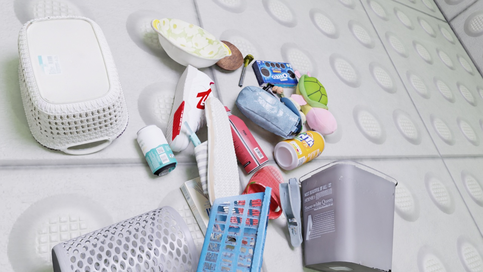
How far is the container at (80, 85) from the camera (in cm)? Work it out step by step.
Opposite edges: (73, 16), (73, 154)
True size across the line of sight ≈ 26.3 cm
Apparent size = 154 - 16 = 138 px
Focal length ≈ 350 px
Depth = focal length × true size / apparent size = 350 × 26.3 / 138 = 66.7 cm
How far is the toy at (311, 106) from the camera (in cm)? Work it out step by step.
Opposite edges: (294, 71), (332, 133)
True size across the line of sight ≈ 22.4 cm
Apparent size = √((332 - 294)² + (133 - 71)²) = 73 px
Depth = focal length × true size / apparent size = 350 × 22.4 / 73 = 107.4 cm
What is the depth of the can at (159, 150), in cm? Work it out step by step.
Opposite edges: (144, 126), (168, 173)
True size across the line of sight ≈ 11.0 cm
Apparent size = √((168 - 144)² + (173 - 126)²) = 53 px
Depth = focal length × true size / apparent size = 350 × 11.0 / 53 = 72.6 cm
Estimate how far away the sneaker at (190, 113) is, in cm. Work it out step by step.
Opposite edges: (200, 71), (176, 152)
True size across the line of sight ≈ 20.0 cm
Apparent size = √((200 - 176)² + (152 - 71)²) = 84 px
Depth = focal length × true size / apparent size = 350 × 20.0 / 84 = 83.3 cm
